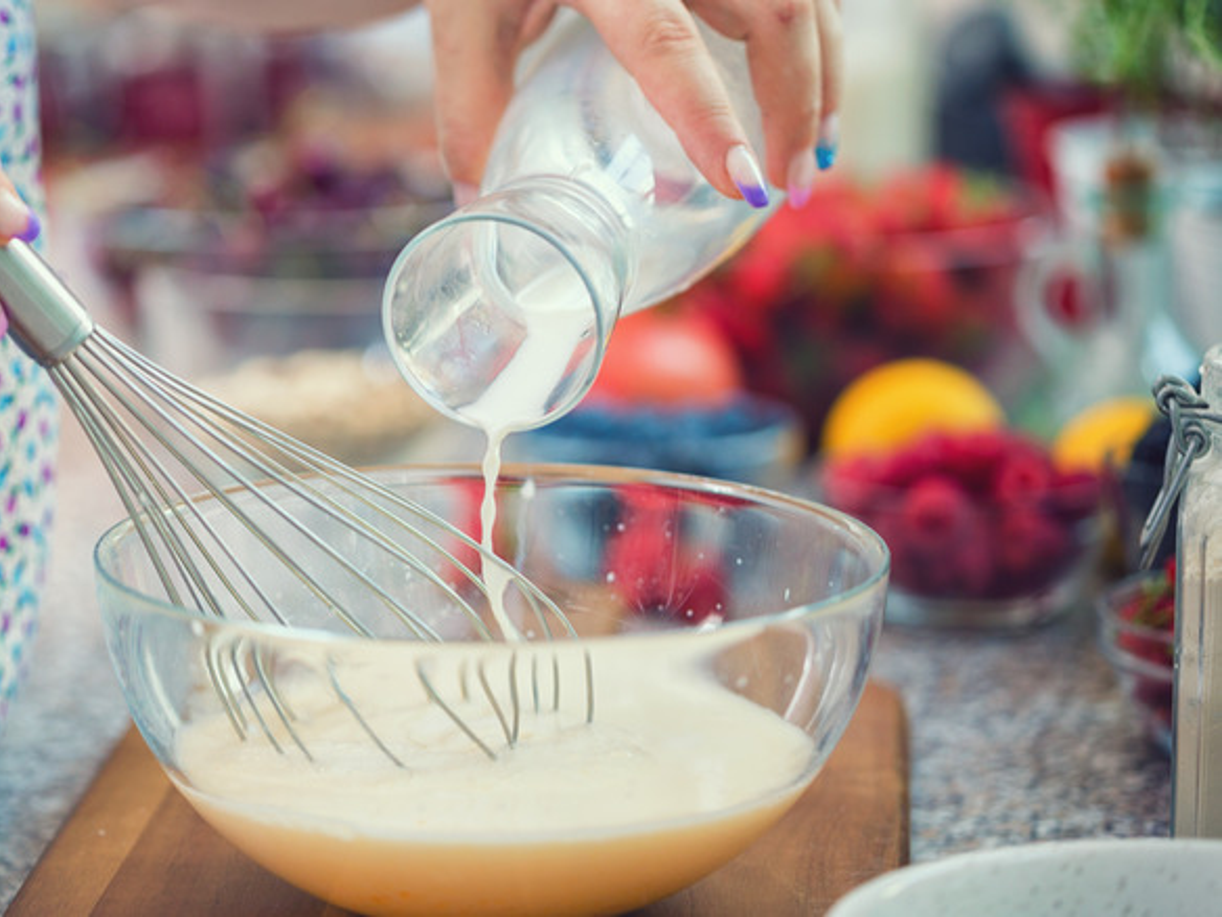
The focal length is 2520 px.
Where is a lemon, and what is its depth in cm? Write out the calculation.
Pixel: (907, 407)
Opposite edges: (825, 423), (988, 390)
Apparent span = √((988 - 825)² + (423 - 390)²) = 166 px
Real span ≈ 6.6 cm
Distance = focal length × real span / apparent span = 2520 × 6.6 / 166 = 100.2 cm
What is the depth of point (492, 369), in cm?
69.3
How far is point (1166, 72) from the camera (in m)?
1.022
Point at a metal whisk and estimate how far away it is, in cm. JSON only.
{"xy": [281, 530], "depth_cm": 70.2}
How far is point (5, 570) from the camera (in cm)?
76.0
